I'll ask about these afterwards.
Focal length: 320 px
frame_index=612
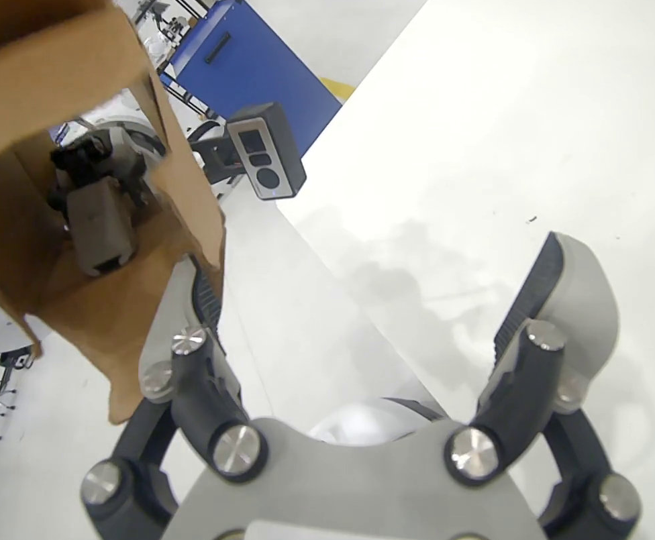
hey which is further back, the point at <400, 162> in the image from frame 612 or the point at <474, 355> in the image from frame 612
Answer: Looks like the point at <400, 162> in the image from frame 612.
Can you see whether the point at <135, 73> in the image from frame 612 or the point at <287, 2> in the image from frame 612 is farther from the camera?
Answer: My answer is the point at <287, 2> in the image from frame 612.
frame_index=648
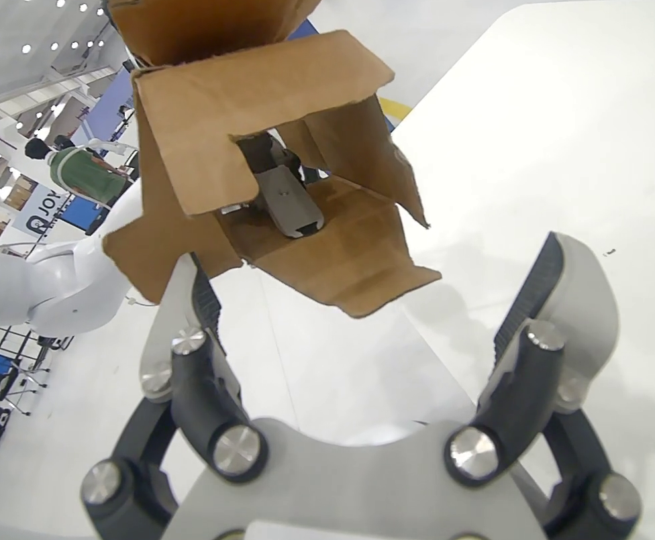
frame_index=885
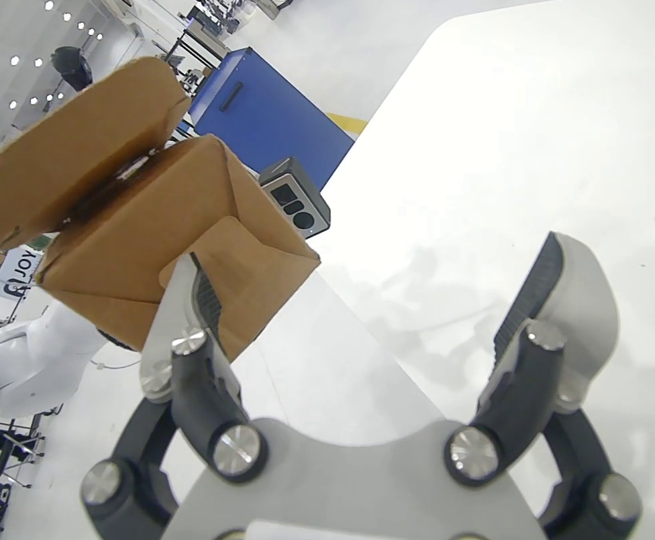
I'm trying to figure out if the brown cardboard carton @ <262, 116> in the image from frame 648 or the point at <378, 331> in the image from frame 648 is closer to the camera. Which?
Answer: the brown cardboard carton @ <262, 116> in the image from frame 648
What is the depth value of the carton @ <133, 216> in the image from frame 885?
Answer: About 0.122 m from the camera.
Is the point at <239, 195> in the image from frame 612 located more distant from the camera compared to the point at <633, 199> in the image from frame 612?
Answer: yep
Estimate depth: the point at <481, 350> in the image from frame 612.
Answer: 0.318 m.
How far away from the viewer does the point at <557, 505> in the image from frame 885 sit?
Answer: Approximately 0.068 m.
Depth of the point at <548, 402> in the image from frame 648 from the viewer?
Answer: Roughly 0.062 m from the viewpoint.
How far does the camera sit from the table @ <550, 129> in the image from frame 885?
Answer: Close to 0.370 m.
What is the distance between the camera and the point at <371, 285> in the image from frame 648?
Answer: 0.134 m or so.
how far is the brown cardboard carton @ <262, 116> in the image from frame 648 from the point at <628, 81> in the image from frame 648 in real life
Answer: ~0.526 m
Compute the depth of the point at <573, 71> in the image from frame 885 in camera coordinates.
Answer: 0.374 m, roughly.
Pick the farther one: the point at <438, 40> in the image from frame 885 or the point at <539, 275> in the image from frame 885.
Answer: The point at <438, 40> in the image from frame 885 is further.
